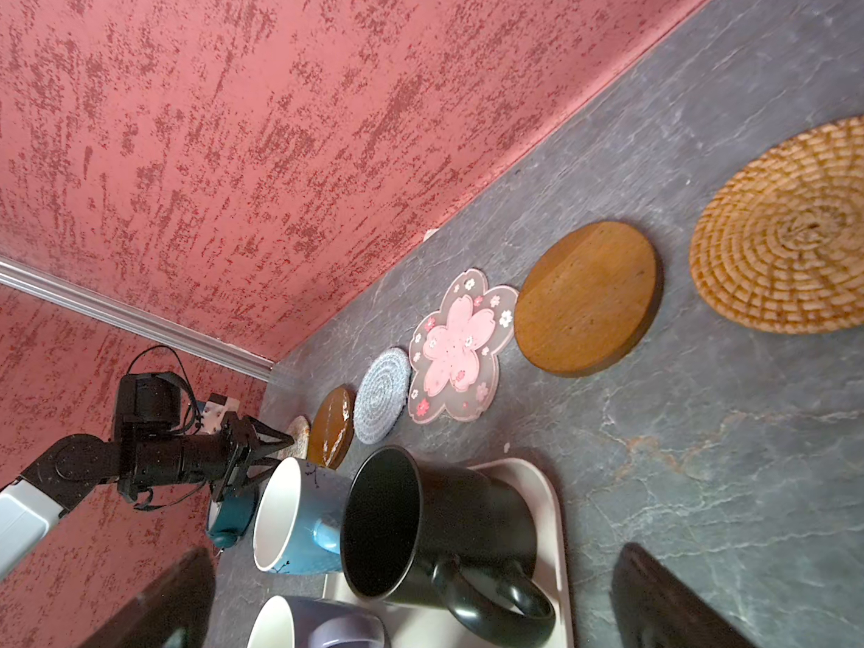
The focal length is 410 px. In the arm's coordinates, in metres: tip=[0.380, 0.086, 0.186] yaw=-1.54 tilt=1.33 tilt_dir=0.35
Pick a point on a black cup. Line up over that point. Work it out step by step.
Black cup: at (437, 527)
Spot straight below the gripper: (730, 644)
Offset right in the picture ≈ -0.083 m
Offset up in the picture ≈ 0.048 m
Picture right, in the arm's axes = (cos(yaw), sin(yaw)) = (cos(-1.54), sin(-1.54)) = (0.031, -1.000)
Picture up, in the arm's axes = (-sin(yaw), cos(yaw)) = (1.000, 0.031)
Move = offset right × picture right + offset up × picture up = -0.083 × (0.031, -1.000) + 0.048 × (1.000, 0.031) = (0.045, 0.084) m
New position = tip + move = (0.380, 0.086) + (0.045, 0.084) = (0.425, 0.170) m
Distance to move = √(0.045² + 0.084²) = 0.095 m
Lined up before the move (within 0.02 m)? 0.095 ≥ 0.02, so no
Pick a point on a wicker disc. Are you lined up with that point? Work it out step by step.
Wicker disc: at (842, 224)
Spot straight below the gripper: (730, 644)
Offset right in the picture ≈ 0.118 m
Offset up in the picture ≈ 0.142 m
Picture right, in the arm's axes = (cos(yaw), sin(yaw)) = (cos(-1.54), sin(-1.54)) = (0.031, -1.000)
Picture up, in the arm's axes = (-sin(yaw), cos(yaw)) = (1.000, 0.031)
Move = offset right × picture right + offset up × picture up = 0.118 × (0.031, -1.000) + 0.142 × (1.000, 0.031) = (0.146, -0.114) m
New position = tip + move = (0.380, 0.086) + (0.146, -0.114) = (0.526, -0.028) m
Distance to move = √(0.146² + (-0.114)²) = 0.185 m
Lined up (within 0.02 m)? 0.185 ≥ 0.02, so no
